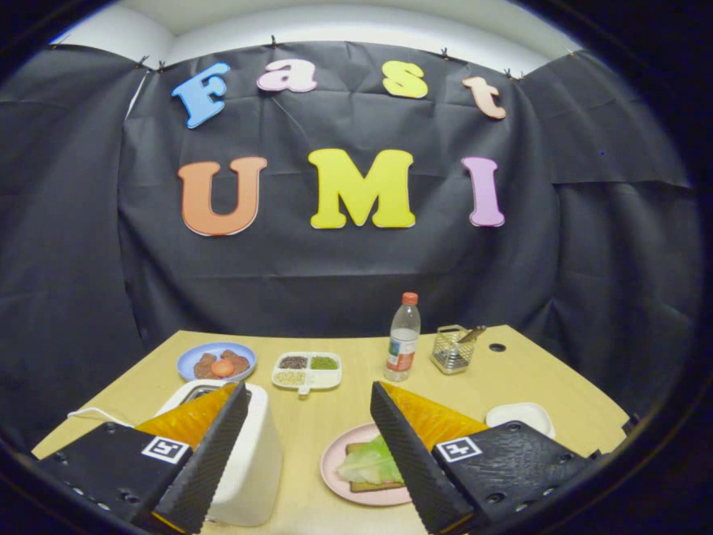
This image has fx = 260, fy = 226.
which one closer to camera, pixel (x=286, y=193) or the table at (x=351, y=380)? I'd say the table at (x=351, y=380).
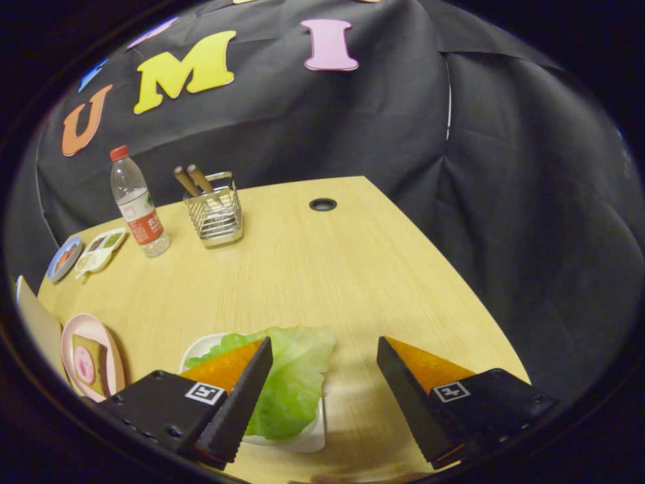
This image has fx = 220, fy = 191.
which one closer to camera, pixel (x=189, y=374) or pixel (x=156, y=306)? I'd say pixel (x=189, y=374).
